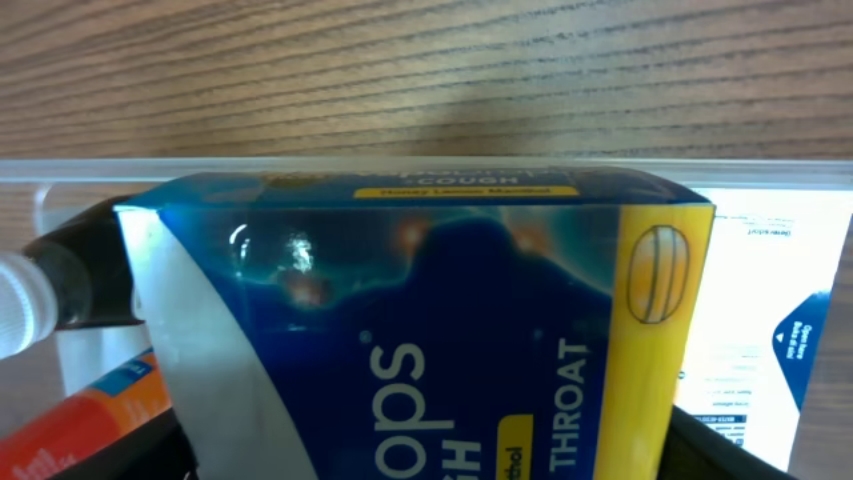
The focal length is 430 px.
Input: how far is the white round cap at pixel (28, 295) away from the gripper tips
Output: Approx. 12.0 cm.
